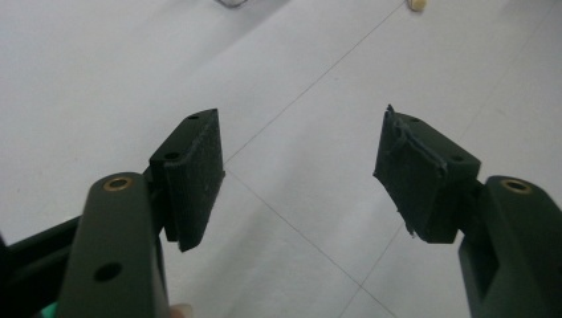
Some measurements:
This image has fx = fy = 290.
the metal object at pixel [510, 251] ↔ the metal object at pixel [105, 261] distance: 3.5 in
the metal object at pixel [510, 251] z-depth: 2.5 in
